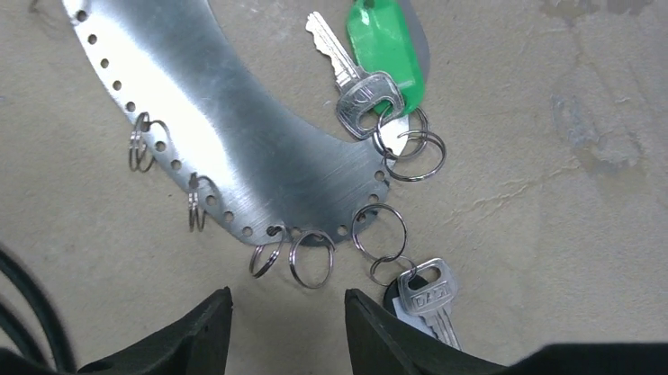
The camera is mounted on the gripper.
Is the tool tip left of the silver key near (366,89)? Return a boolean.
True
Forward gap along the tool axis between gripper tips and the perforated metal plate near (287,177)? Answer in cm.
3.9 cm.
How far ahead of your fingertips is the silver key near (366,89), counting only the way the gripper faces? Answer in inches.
2.3 in.
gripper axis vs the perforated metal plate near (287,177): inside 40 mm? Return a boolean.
True
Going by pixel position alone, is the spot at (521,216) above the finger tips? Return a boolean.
True.
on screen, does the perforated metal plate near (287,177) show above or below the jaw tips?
Above.
